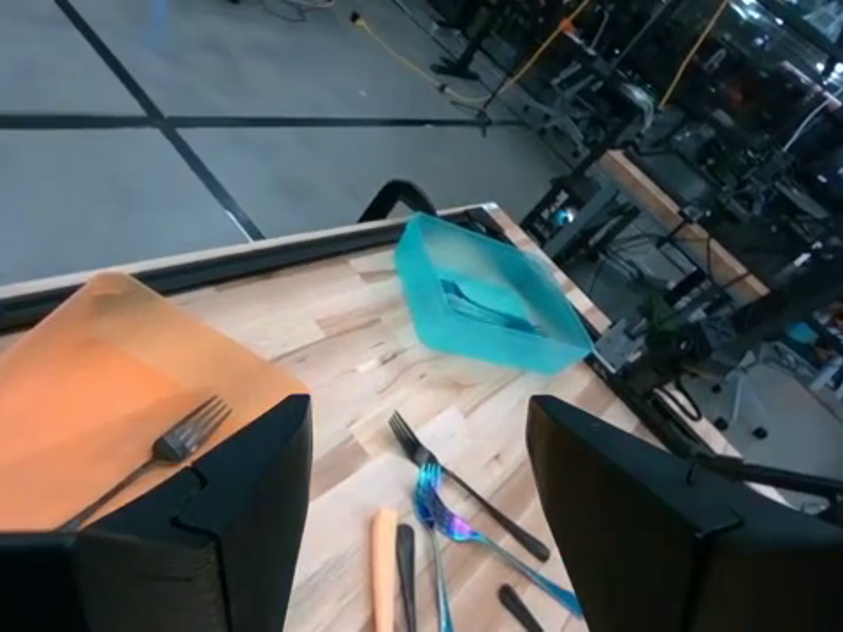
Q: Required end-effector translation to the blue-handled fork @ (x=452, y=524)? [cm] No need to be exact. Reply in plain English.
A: You'd move 6 centimetres to the right, 28 centimetres down and 31 centimetres forward.
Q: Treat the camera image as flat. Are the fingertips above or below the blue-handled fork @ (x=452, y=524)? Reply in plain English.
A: In the camera image, the fingertips are above the blue-handled fork @ (x=452, y=524).
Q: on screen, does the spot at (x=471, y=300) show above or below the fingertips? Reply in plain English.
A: The spot at (x=471, y=300) appears above the fingertips in the 2D image.
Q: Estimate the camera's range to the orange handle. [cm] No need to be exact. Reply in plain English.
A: 46 centimetres from the camera.
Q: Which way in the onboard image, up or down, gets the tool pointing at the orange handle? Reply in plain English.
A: The gripper should go down.
